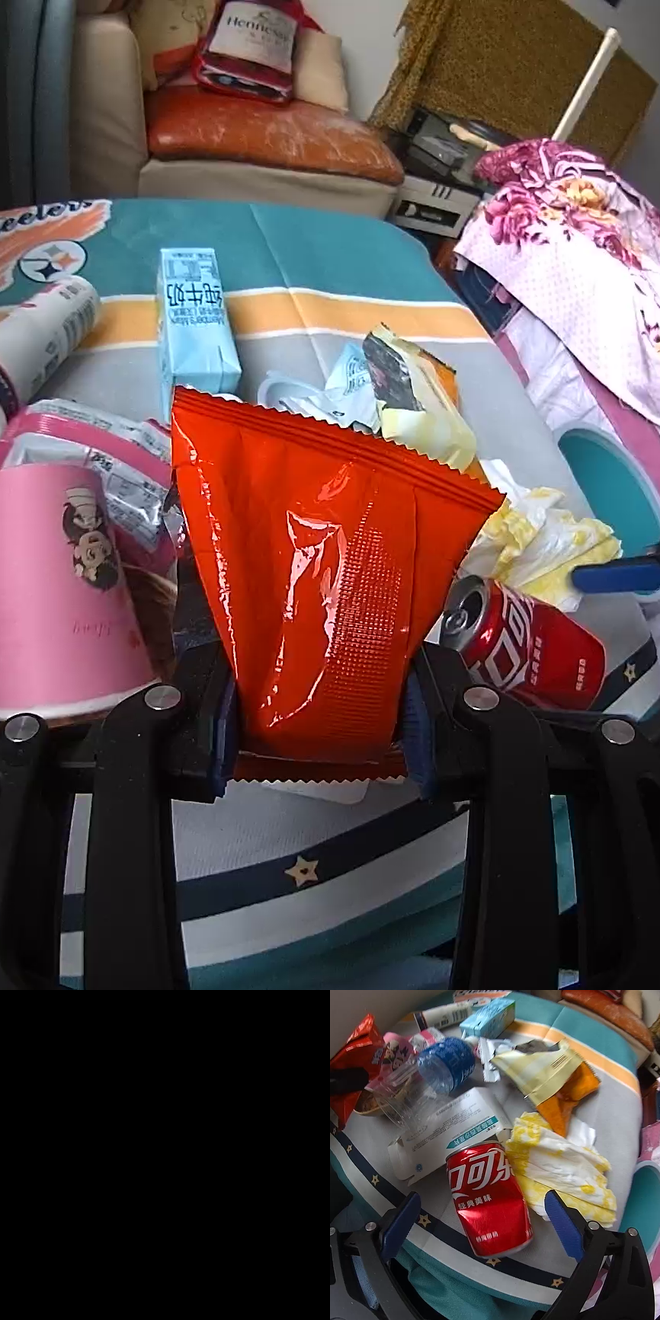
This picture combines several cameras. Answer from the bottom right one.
Report the depth value at the red cola can near (488, 1196). Answer in a sentence.
Relative to the camera, the red cola can near (488, 1196) sits at a depth of 12.0 cm.
Can you estimate how wide the red cola can near (488, 1196) actually is? Answer in a sentence.
The real-world width of the red cola can near (488, 1196) is close to 5.4 cm.
what is distance of the white carton near (448, 1126) to the camera
Answer in a sentence.
From the lens, the white carton near (448, 1126) is about 16.2 cm away.
